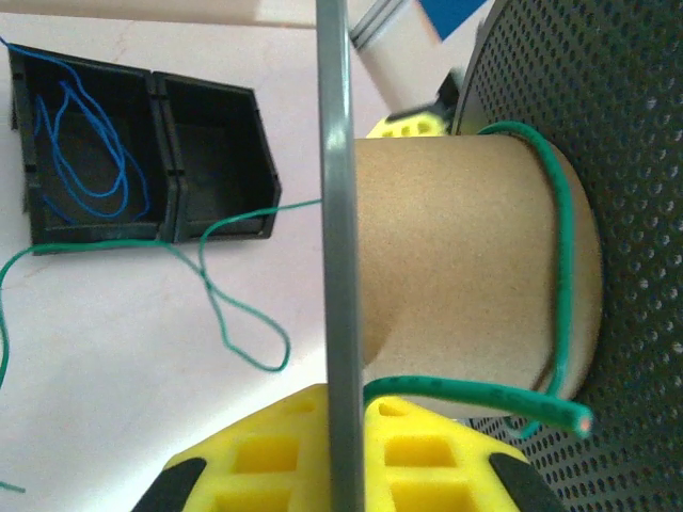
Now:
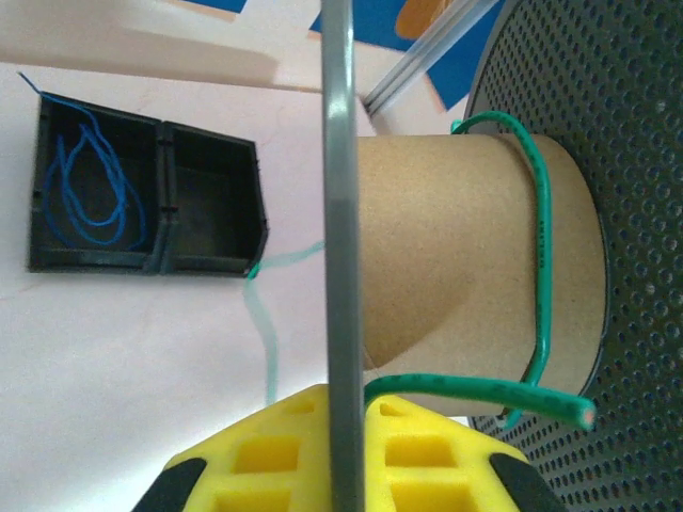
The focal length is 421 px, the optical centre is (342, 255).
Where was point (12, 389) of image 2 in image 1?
[41, 382]
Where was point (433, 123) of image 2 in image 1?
[427, 57]
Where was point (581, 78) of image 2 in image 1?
moved
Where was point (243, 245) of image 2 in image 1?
[252, 204]
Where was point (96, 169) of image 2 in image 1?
[83, 132]
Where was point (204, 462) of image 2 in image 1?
on the gripper
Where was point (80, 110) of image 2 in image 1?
[58, 64]
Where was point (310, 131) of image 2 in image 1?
[301, 73]
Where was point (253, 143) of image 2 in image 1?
[252, 91]
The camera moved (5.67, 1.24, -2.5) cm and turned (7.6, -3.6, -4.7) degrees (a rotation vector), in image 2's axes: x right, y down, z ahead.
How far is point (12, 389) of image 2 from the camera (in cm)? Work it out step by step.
Same point in image 1: (41, 382)
Lens distortion: small
Corrected for the turn = (41, 382) rotated by (-7.6, 3.6, 4.7) degrees = (55, 414)
Disparity in x = 55 − 12 = 43 px
Pixels from centre = 55 − 342 = -287 px
Depth = (focal length × move right − pixels from centre × move ahead) / disparity = (421 × 5.67 − (-287) × (-2.5)) / 43 = (2387.07 − 717.5) / 43 = 1669.57 / 43 = 38.8 cm
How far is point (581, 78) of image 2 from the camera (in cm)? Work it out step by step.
Same point in image 1: it moved, so can't triangulate
Estimated depth ≈ 10.8 cm
